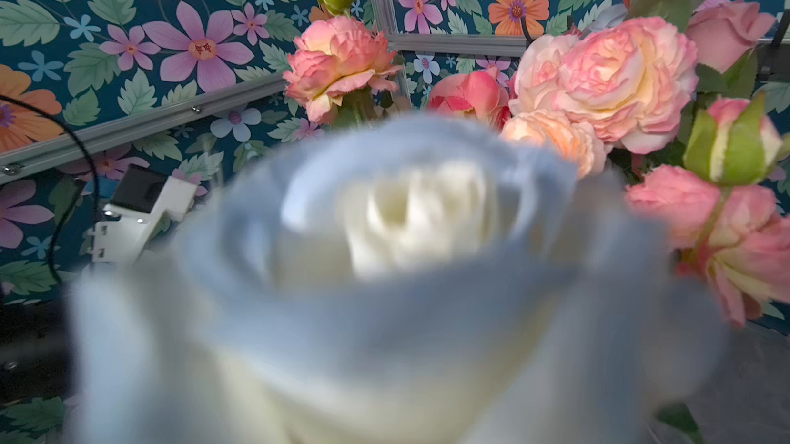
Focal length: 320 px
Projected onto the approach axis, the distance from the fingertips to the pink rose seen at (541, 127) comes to 12.3 cm.
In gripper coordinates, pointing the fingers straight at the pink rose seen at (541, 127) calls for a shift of 5.7 cm to the right and 3.0 cm up.
